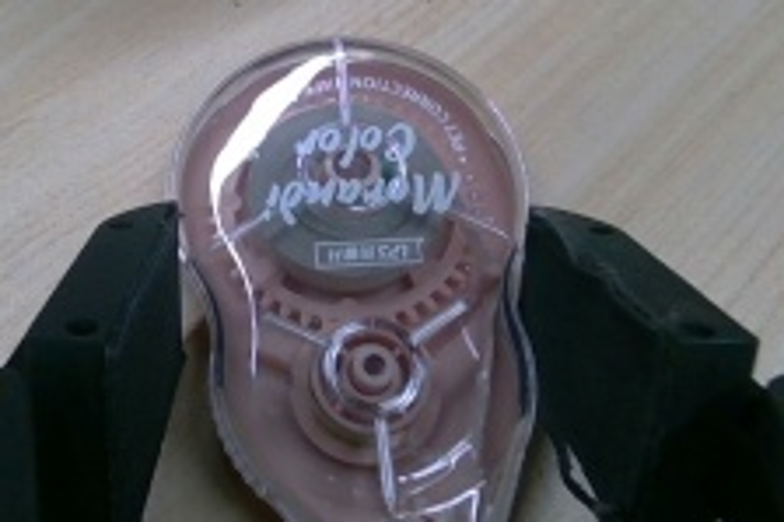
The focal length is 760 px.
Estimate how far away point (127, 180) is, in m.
0.13
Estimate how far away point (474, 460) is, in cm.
8.3
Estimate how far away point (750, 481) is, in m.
0.07
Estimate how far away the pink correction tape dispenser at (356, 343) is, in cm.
8.9
